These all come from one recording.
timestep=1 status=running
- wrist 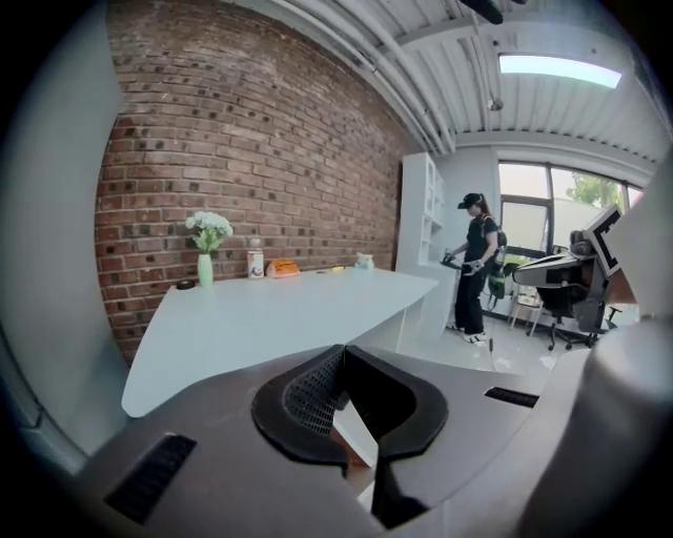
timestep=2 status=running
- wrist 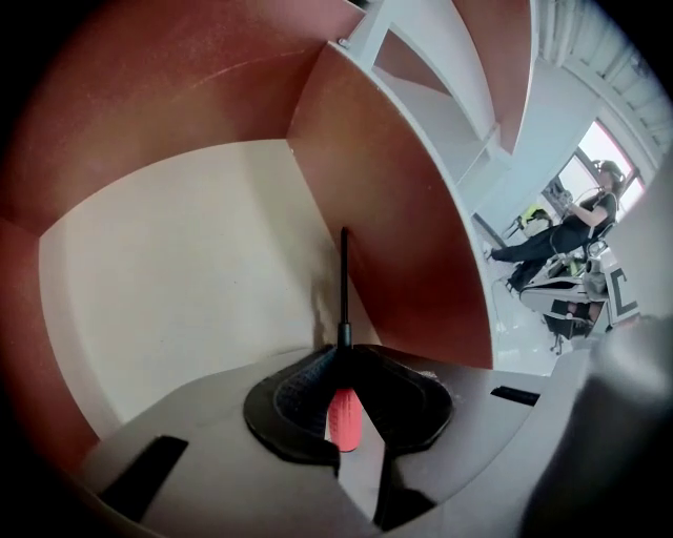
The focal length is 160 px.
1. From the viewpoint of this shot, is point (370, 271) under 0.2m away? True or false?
True
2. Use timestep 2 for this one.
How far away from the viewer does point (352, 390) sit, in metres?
Point (352, 390) sits about 0.096m away.
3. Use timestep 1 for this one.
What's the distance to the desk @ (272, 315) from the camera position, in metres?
0.395m, roughly.
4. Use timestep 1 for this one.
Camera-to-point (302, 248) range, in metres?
Roughly 0.920m.
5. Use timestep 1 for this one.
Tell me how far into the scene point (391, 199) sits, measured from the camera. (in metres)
Roughly 1.536m.
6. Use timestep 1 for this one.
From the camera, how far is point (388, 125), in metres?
Its depth is about 1.310m.
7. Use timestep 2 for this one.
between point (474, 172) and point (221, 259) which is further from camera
It's point (474, 172).
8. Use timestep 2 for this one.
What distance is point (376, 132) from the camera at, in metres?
Depth: 0.067m.
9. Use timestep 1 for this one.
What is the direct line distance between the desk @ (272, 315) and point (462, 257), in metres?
roughly 2.651m
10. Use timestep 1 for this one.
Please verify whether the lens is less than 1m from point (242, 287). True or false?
True
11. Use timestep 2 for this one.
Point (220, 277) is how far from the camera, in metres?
Estimated at 0.086m.
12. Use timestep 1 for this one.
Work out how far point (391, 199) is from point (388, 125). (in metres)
0.821m or so.
